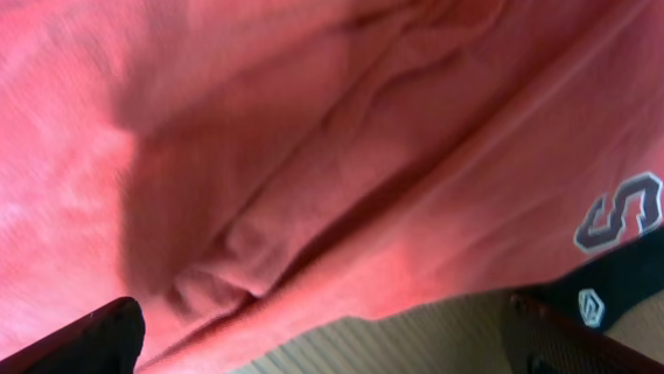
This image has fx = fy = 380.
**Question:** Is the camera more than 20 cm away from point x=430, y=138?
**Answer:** no

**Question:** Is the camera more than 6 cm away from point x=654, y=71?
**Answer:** yes

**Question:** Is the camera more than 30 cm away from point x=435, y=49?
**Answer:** no

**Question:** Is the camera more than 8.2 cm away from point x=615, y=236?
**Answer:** yes

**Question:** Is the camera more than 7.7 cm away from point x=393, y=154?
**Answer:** yes

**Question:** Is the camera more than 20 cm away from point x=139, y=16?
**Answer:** no

